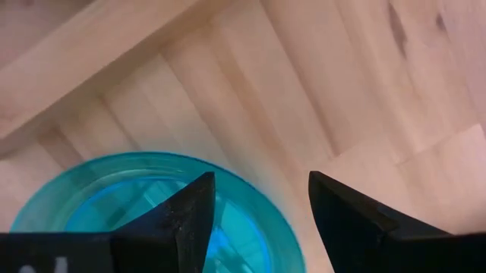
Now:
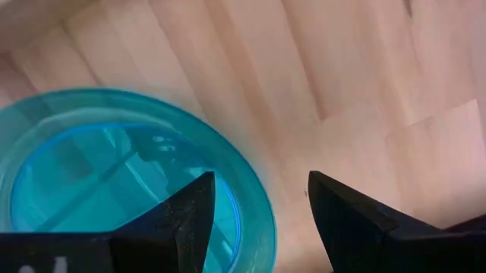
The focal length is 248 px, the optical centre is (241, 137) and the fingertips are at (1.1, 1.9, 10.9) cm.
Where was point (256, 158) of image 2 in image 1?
[281, 198]
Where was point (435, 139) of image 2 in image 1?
[446, 163]
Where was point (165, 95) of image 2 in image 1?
[191, 149]
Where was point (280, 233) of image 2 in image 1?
[308, 264]
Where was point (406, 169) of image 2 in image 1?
[422, 194]
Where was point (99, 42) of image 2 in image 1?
[132, 107]
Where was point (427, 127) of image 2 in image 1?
[437, 152]
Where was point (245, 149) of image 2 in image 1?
[269, 190]
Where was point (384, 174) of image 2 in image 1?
[402, 200]
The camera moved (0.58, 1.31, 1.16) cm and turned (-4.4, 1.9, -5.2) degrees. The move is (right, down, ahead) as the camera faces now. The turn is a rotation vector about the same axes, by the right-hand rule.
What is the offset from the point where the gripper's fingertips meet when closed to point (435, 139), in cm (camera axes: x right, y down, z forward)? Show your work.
Match in image 1: (446, 163)
Lens distortion: small
Corrected for the turn = (446, 163) rotated by (4.4, -1.9, 5.2) degrees = (429, 161)
Shift in y = 161 - 139 = 22 px
Pixels from centre = 161 - 137 = 24 px
Depth = (focal length · move down - pixels from centre · move ahead) / shift = (248 · 1.31 - 24 · 1.16) / 22 = (324.88 - 27.84) / 22 = 297.04 / 22 = 13.5 cm
Right of the camera = (x - centre x) · depth / focal length = (435 - 241) · 13.5 / 248 = 10.6 cm
Down from the camera = (y - centre y) · depth / focal length = (139 - 137) · 13.5 / 248 = 0.1 cm
From the fingertips = (right, down, depth) - fingertips = (10.6, 0.1, 13.5) - (1.1, 1.9, 10.9) = (9.5, -1.8, 2.6) cm
Between the fingers? no
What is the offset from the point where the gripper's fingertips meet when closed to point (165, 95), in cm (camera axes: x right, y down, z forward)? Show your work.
Match in image 1: (191, 149)
Lens distortion: small
Corrected for the turn = (191, 149) rotated by (4.4, -1.9, 5.2) degrees = (182, 125)
Shift in y = 125 - 95 = 30 px
Pixels from centre = 125 - 137 = -12 px
Depth = (focal length · move down - pixels from centre · move ahead) / shift = (248 · 1.31 - (-12) · 1.16) / 30 = (324.88 - (-13.92)) / 30 = 338.8 / 30 = 11.3 cm
Right of the camera = (x - centre x) · depth / focal length = (165 - 241) · 11.3 / 248 = -3.5 cm
Down from the camera = (y - centre y) · depth / focal length = (95 - 137) · 11.3 / 248 = -1.9 cm
From the fingertips = (right, down, depth) - fingertips = (-3.5, -1.9, 11.3) - (1.1, 1.9, 10.9) = (-4.6, -3.8, 0.4) cm
Between the fingers? no
